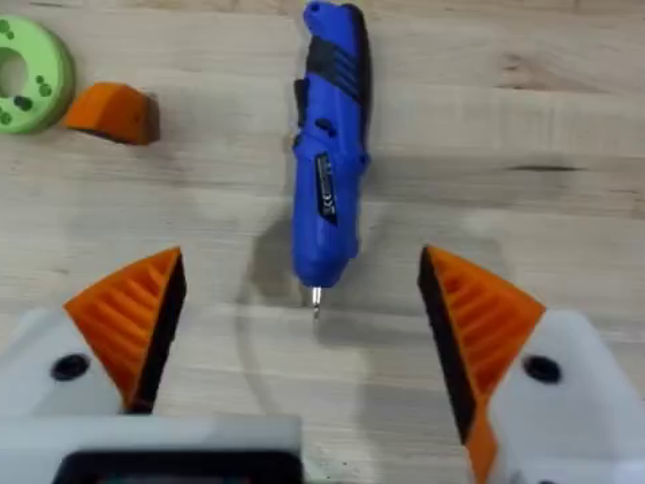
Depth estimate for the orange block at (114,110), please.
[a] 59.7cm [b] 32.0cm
b
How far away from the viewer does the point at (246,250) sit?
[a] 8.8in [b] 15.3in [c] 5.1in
b
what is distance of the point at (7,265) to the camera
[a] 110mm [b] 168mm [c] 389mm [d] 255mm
c
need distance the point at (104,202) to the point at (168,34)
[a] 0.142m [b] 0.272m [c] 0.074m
a
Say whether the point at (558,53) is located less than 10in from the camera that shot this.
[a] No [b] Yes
a
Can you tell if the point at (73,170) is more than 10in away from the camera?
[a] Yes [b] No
a
